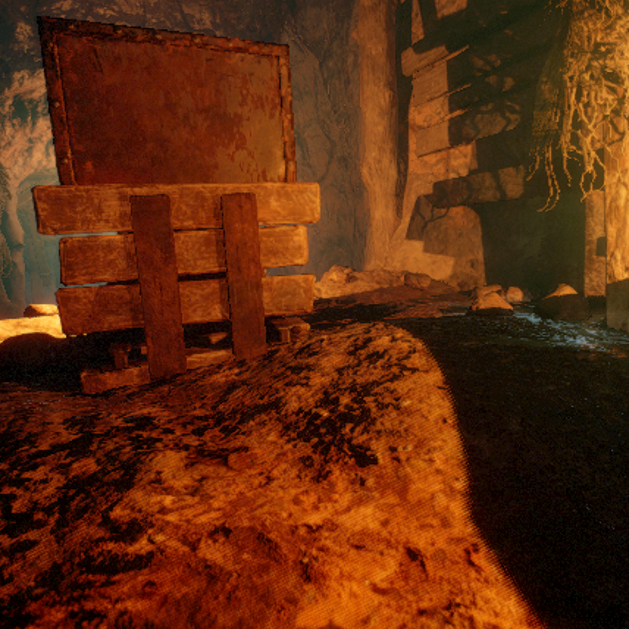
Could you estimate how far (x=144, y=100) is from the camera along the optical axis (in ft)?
6.89

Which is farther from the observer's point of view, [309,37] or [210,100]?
[309,37]

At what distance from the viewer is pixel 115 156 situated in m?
2.11

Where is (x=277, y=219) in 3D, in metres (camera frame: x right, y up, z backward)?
(-0.17, 0.46, -2.27)

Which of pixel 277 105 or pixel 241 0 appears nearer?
pixel 277 105

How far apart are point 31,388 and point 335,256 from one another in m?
6.31

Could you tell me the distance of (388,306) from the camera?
3725mm

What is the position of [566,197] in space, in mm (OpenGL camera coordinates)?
(1971, 916, -3421)

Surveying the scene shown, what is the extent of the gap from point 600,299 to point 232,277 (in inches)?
90.2

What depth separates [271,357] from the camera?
2.27m

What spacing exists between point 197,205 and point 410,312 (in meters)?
1.81

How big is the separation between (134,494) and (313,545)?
0.43m

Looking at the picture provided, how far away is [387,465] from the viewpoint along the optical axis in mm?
1269

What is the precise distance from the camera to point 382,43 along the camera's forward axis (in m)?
4.37

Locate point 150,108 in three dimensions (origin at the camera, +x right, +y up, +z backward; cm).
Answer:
(-71, 92, -211)

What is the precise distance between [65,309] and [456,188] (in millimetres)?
3163

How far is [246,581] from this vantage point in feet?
2.99

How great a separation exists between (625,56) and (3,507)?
3.02 m

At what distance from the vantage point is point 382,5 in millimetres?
4304

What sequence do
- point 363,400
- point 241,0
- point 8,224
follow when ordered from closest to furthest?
1. point 363,400
2. point 241,0
3. point 8,224

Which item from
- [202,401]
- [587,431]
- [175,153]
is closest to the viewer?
[587,431]

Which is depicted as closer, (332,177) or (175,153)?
(175,153)

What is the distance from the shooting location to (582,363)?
1.64 meters
